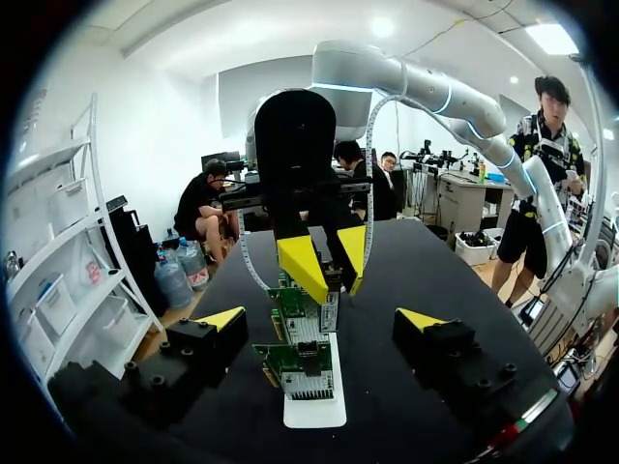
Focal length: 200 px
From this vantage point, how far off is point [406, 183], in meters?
2.491 meters
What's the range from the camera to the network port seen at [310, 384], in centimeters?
17.0 centimeters
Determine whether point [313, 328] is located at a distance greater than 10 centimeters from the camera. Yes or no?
yes
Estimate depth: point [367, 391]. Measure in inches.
8.4 inches
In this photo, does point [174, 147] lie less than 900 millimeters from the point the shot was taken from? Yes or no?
no
